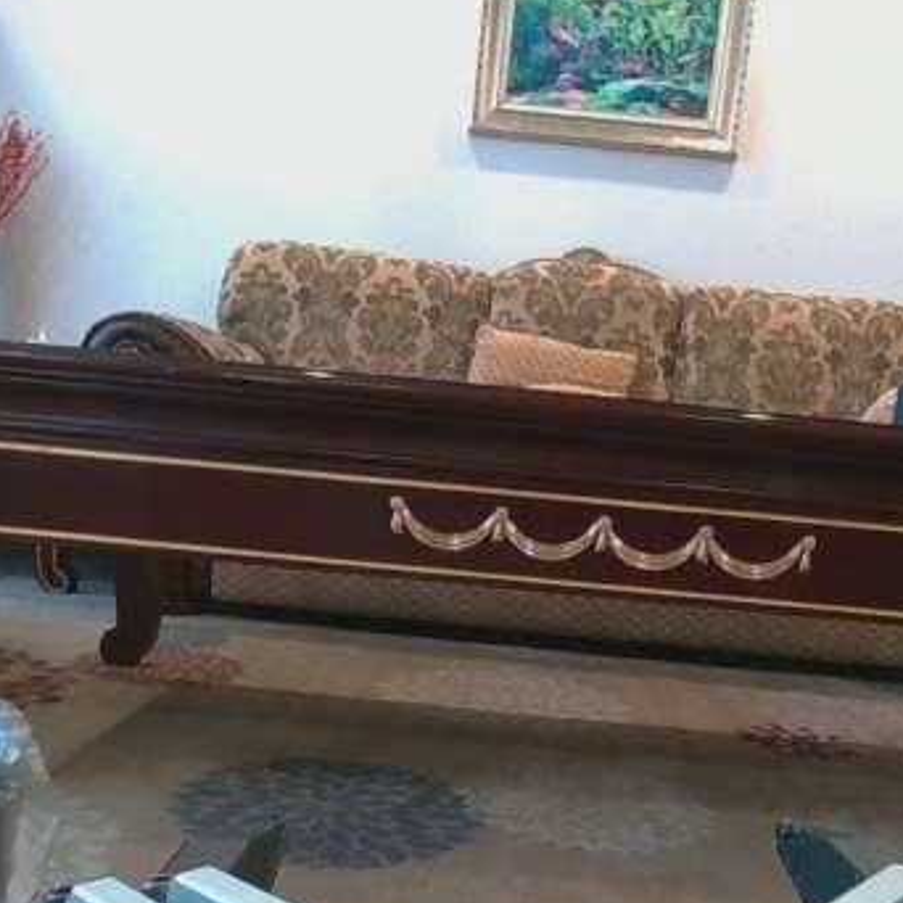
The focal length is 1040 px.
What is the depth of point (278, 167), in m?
3.118
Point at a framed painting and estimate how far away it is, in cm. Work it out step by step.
Location: (598, 54)
Edge pixels: (484, 37), (744, 61)
Span in the image = √((744 - 484)² + (61 - 37)²) = 261 px
Real span ≈ 77.2 cm
Depth = focal length × real span / span in the image = 1040 × 77.2 / 261 = 307.6 cm
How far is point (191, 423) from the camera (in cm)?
109.6
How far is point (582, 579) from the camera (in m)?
1.114
